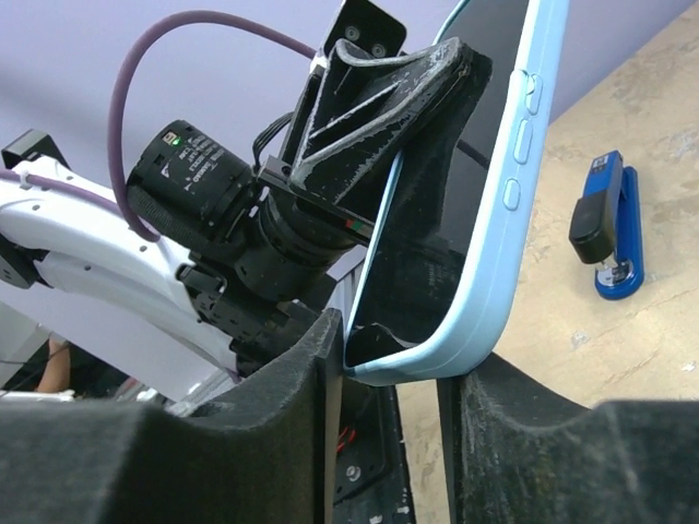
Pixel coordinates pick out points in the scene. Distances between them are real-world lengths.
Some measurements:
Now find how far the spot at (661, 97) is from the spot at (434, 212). 476mm
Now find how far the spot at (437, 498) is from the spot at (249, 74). 523mm
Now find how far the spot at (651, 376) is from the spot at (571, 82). 456mm
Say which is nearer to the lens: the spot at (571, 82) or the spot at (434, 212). the spot at (434, 212)
